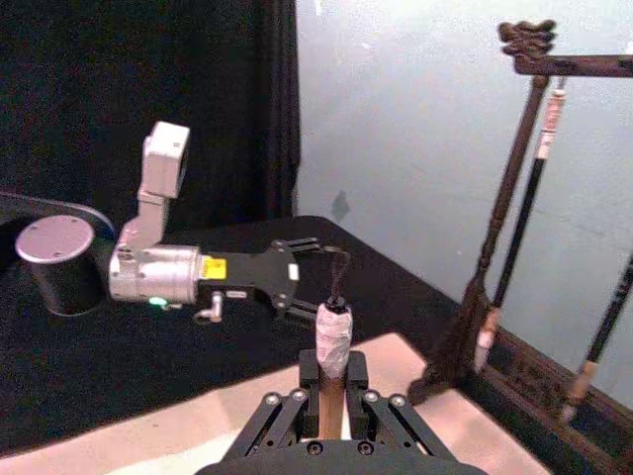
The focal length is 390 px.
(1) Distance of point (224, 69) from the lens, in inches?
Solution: about 34 inches
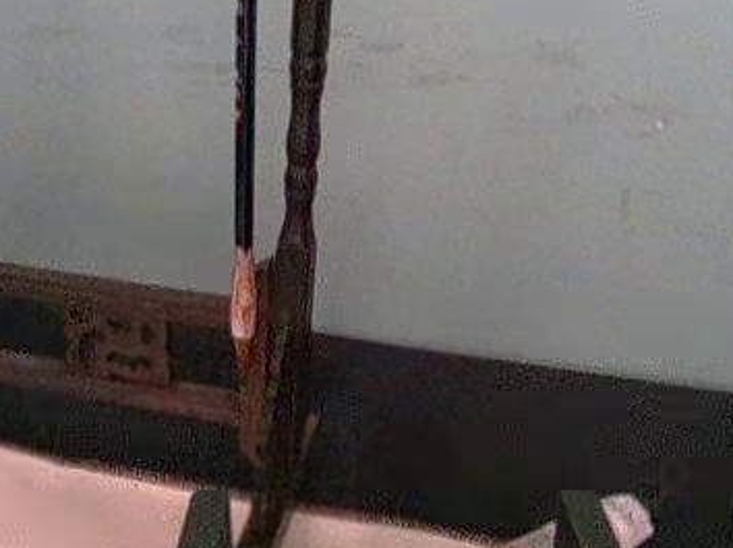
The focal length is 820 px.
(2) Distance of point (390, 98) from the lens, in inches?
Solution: about 17 inches
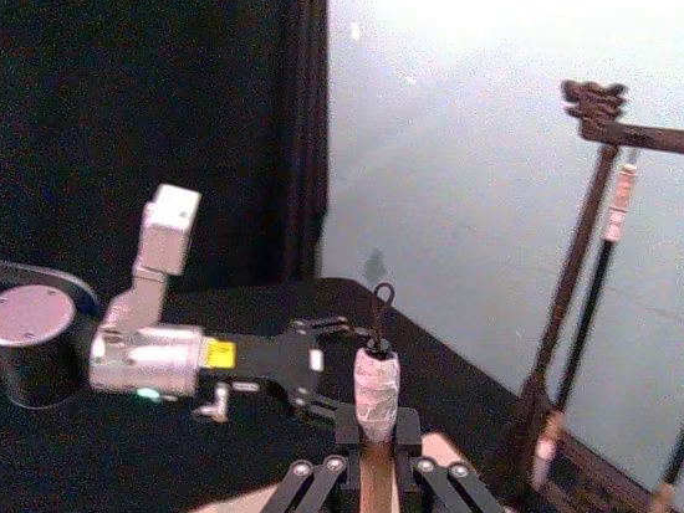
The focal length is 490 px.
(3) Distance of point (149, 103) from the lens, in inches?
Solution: about 33 inches
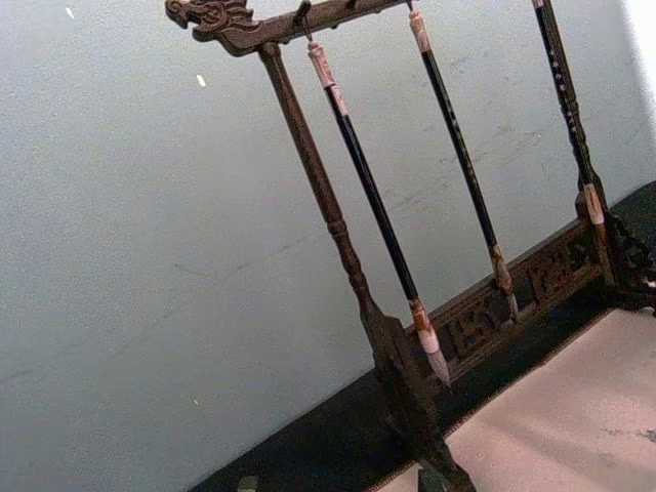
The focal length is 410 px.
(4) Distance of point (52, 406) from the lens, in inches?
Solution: about 14 inches
